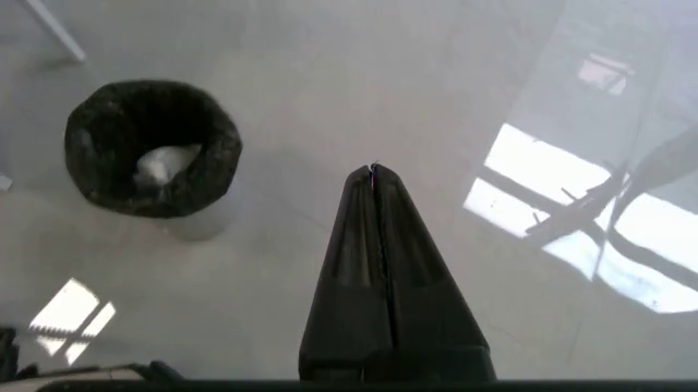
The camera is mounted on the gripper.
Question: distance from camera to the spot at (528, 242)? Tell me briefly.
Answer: Estimated at 79.3 centimeters.

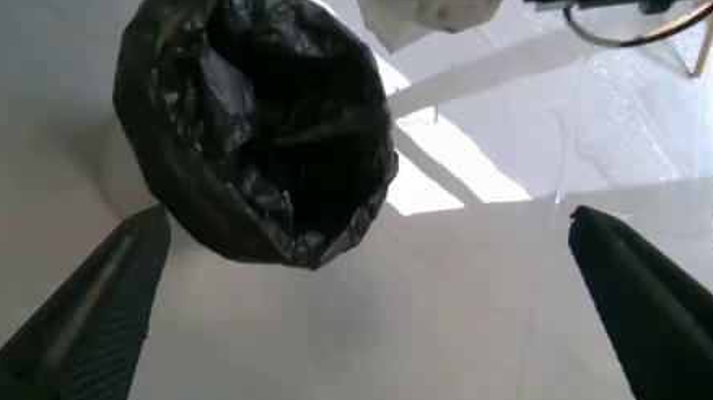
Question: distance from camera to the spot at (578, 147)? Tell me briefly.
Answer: Estimated at 132.3 centimeters.

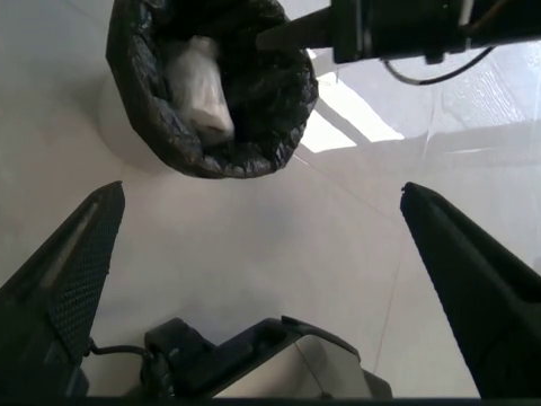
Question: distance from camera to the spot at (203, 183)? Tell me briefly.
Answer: Estimated at 71.8 centimeters.

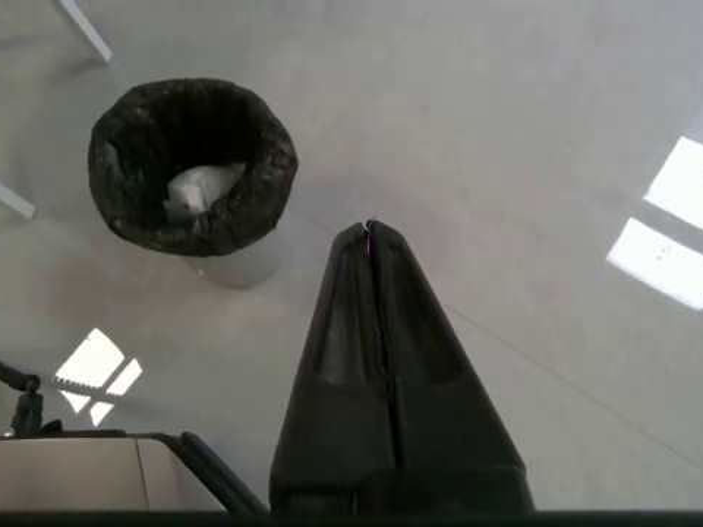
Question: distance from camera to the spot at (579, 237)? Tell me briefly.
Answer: Estimated at 74.7 centimeters.

